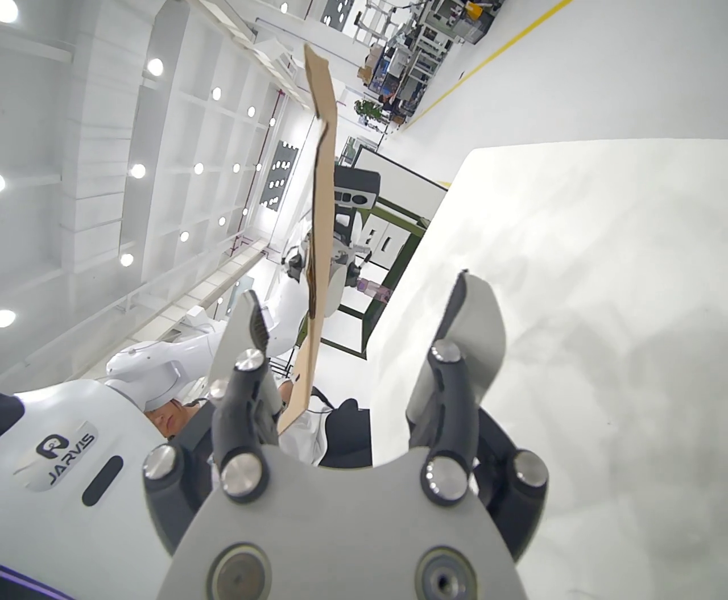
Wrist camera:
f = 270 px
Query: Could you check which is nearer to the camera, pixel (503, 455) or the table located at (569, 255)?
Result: pixel (503, 455)
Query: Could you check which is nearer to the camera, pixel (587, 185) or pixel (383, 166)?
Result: pixel (587, 185)
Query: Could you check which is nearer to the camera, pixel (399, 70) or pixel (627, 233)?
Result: pixel (627, 233)
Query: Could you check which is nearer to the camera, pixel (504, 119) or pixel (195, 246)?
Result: pixel (504, 119)
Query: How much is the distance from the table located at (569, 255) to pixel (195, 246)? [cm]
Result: 687.1
